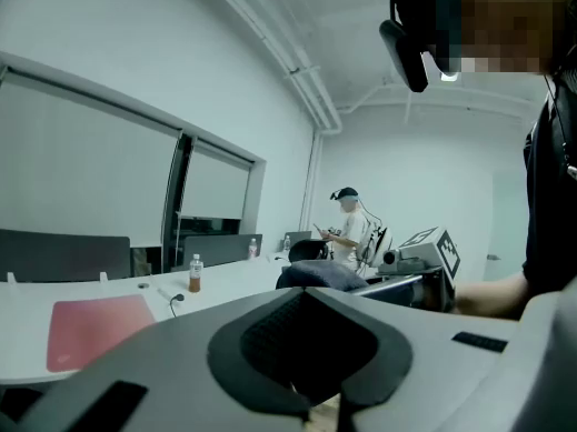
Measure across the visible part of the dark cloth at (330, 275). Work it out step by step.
Real size ≈ 8.8 cm
Edges: (281, 273), (360, 277)
Size in the image = √((360 - 281)² + (277 - 273)²) = 79 px
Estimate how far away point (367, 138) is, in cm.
241.1
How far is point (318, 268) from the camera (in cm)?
16.3
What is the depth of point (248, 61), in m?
1.236
